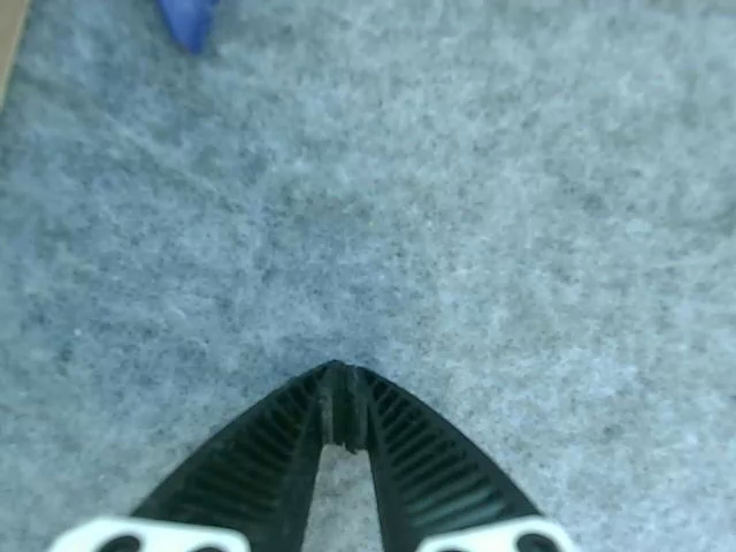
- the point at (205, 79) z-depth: 0.103 meters.
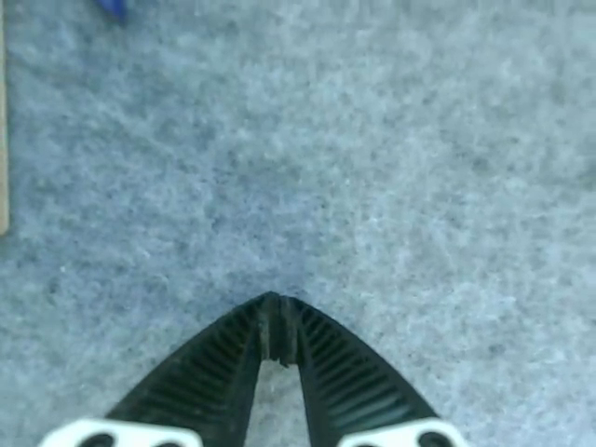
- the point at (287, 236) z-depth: 0.111 meters.
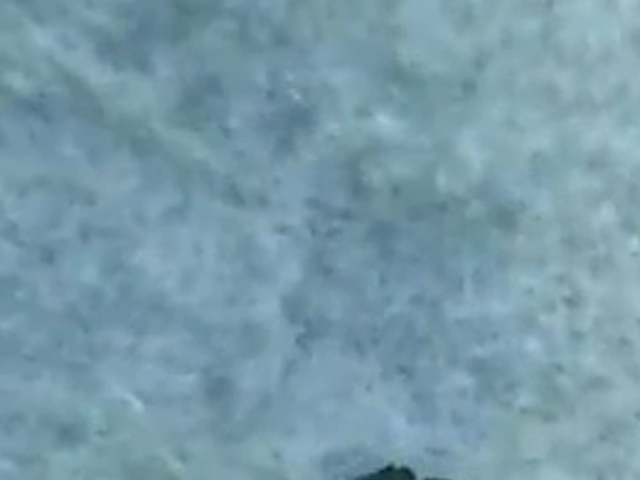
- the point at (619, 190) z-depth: 0.115 meters.
